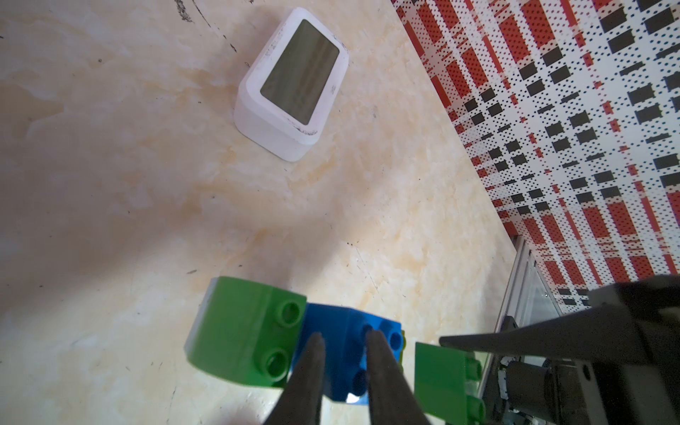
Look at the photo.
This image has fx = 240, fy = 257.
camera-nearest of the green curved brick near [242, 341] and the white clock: The green curved brick.
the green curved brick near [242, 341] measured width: 4.2 cm.
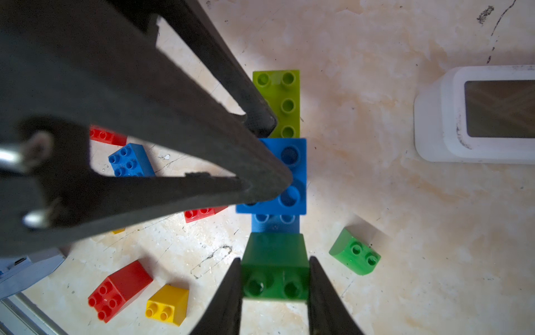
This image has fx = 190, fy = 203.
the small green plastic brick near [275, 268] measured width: 3.1 cm.
